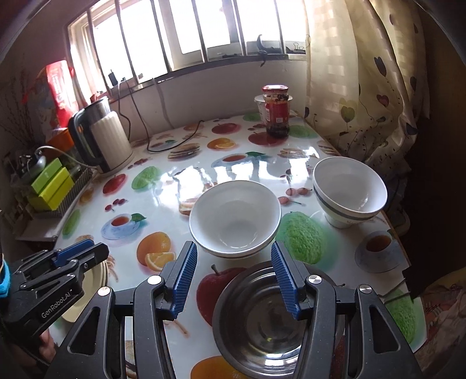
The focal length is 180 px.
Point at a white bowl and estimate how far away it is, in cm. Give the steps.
Position in the image: (234, 217)
Endpoints: (189, 219), (280, 219)
Size in pixels = 280 - 189 = 91 px
Actual size ≈ 11.0 cm
Depth = focal length × actual size / size in pixels = 180 × 11.0 / 91 = 21.8 cm
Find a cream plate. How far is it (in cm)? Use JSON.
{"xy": [96, 277], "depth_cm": 19.8}
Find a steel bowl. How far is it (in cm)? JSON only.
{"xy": [262, 324], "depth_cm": 16.2}
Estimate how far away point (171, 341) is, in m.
0.157
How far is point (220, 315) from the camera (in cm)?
14.8
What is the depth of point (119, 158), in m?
0.469
